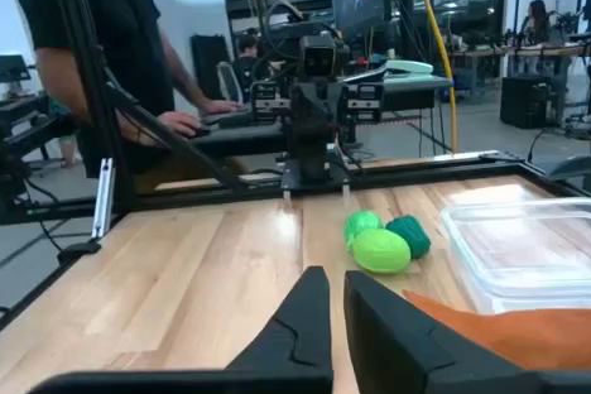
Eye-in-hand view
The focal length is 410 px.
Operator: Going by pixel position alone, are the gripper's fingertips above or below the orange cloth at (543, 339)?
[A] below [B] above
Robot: [B]
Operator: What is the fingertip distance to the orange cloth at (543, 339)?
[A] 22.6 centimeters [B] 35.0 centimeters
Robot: [A]
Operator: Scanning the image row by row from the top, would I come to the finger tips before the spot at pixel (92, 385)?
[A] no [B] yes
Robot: [B]
